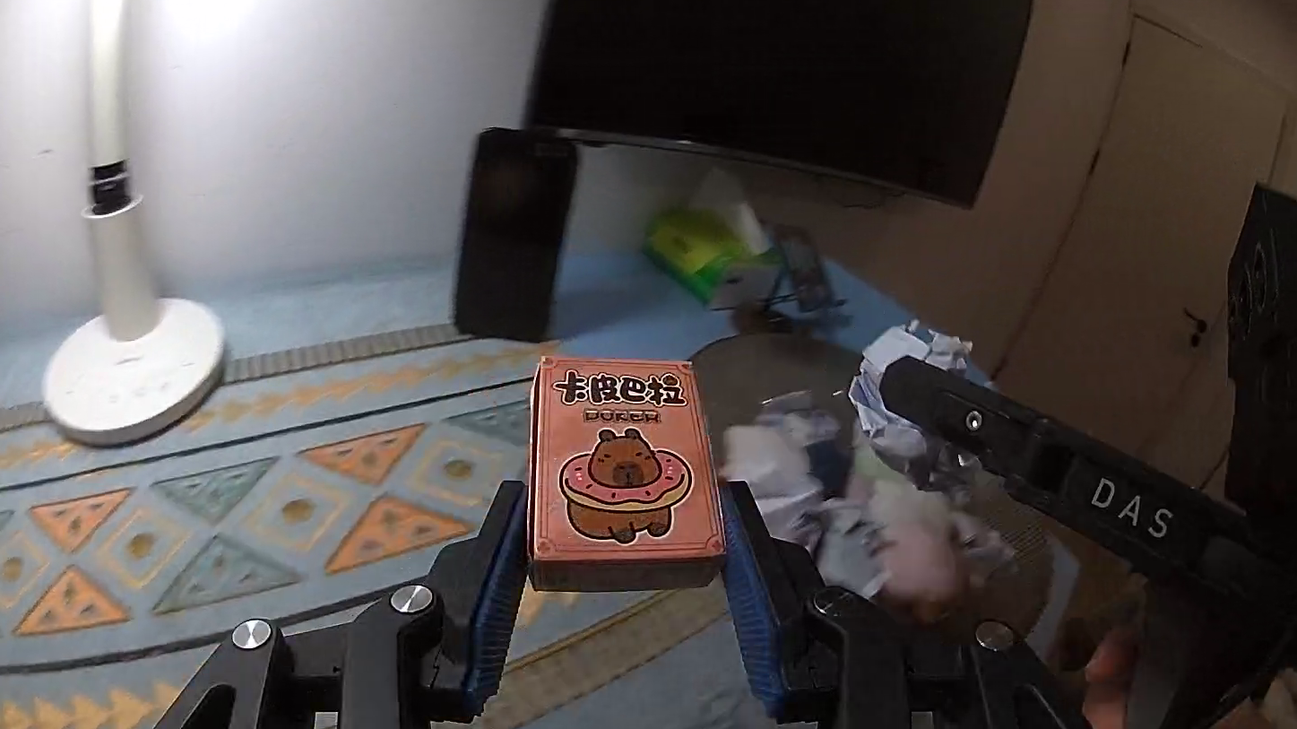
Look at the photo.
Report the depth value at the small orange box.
11.0 centimetres or so.
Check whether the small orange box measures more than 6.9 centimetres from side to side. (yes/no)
No
